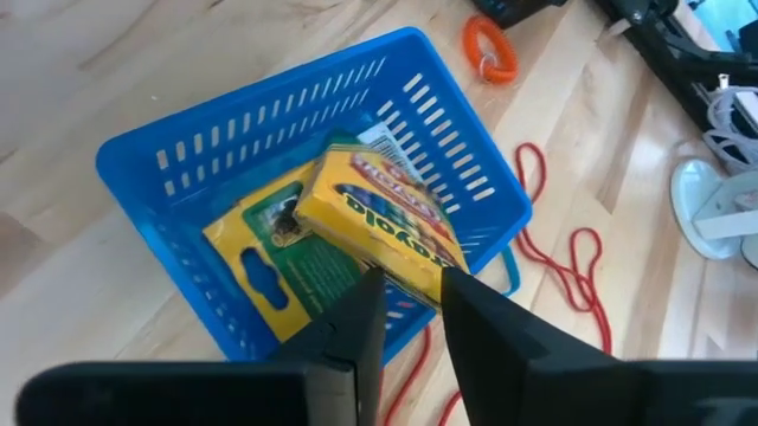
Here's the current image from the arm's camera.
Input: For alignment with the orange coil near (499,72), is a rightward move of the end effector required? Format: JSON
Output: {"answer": true}
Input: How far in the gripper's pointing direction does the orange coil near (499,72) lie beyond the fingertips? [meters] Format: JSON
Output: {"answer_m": 0.214}
